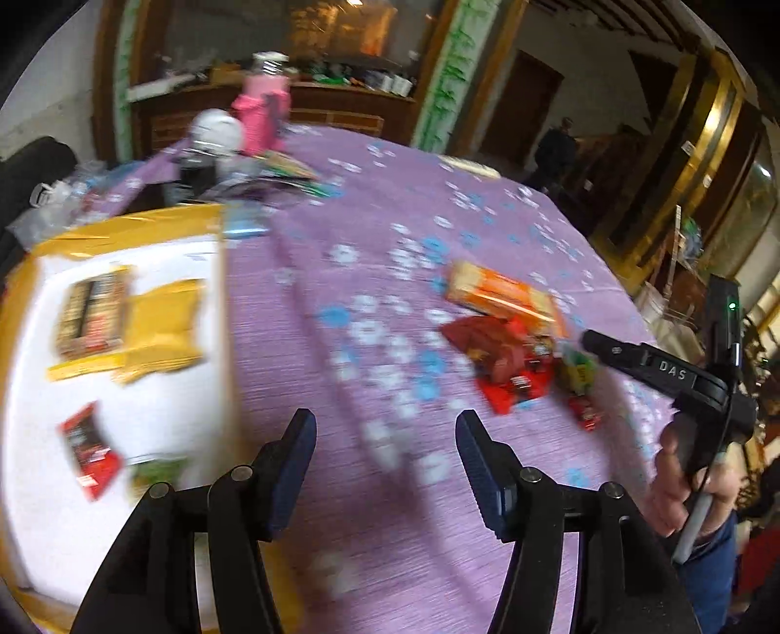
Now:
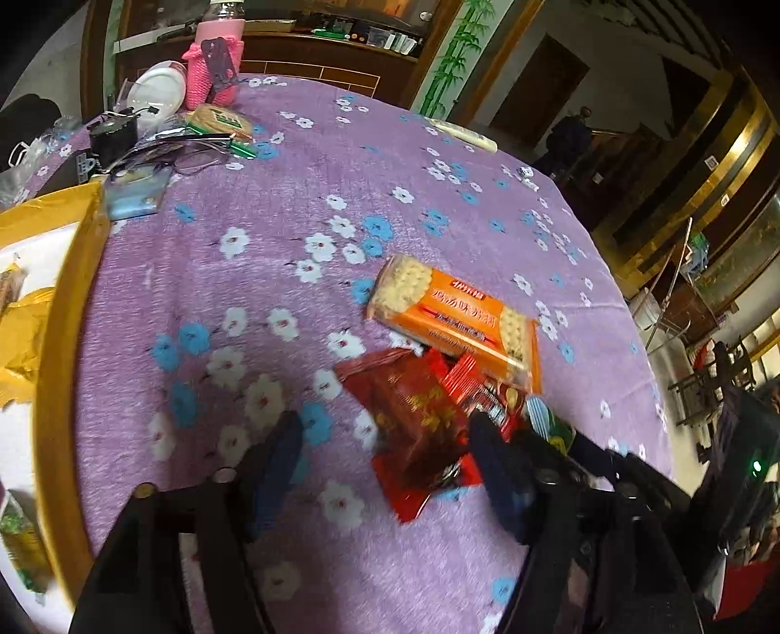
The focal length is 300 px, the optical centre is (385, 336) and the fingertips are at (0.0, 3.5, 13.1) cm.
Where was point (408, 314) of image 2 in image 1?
[475, 293]
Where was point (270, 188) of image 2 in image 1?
[353, 219]
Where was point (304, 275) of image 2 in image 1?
[400, 275]
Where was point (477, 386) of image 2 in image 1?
[526, 334]
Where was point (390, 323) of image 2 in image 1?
[463, 302]
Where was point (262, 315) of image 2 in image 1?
[382, 299]
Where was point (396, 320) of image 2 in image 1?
[468, 298]
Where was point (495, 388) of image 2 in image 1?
[537, 336]
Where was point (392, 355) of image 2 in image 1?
[472, 318]
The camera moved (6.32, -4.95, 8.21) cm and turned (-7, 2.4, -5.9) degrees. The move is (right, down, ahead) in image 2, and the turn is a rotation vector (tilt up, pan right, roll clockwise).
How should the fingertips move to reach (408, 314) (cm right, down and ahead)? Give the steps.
Match in image 1: (475, 293)
Lens distortion: too large to triangulate
Depth ≈ 17.4 cm
Right of the camera = (x − centre x) × depth / focal length = (408 − 385) × 17.4 / 300 = 1.3 cm
Down from the camera = (y − centre y) × depth / focal length = (314 − 336) × 17.4 / 300 = -1.3 cm
Offset = (right, down, depth) − fingertips = (1.3, -1.3, 17.4) − (0.0, 3.5, 13.1) = (1.3, -4.8, 4.3) cm
Between the fingers? no
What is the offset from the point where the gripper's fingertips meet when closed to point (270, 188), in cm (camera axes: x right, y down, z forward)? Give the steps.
Match in image 1: (353, 219)
Lens distortion: too large to triangulate
Depth ≈ 22.1 cm
Right of the camera ≈ -9.8 cm
Down from the camera ≈ -12.6 cm
Offset = (right, down, depth) − fingertips = (-9.8, -12.6, 22.1) − (0.0, 3.5, 13.1) = (-9.8, -16.1, 9.0) cm
Between the fingers? no
